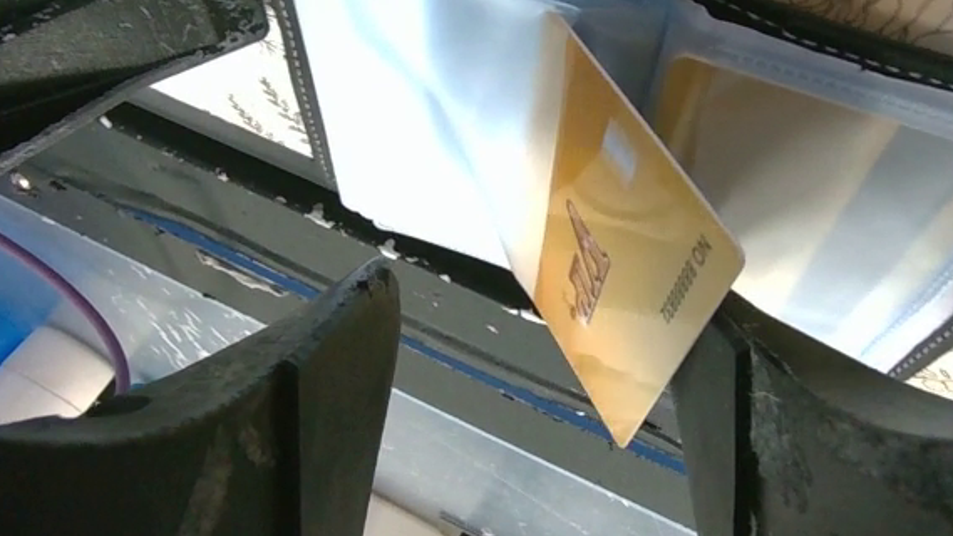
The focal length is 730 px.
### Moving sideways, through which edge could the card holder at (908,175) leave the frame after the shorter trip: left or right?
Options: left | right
right

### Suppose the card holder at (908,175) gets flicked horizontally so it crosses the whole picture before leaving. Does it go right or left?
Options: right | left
left

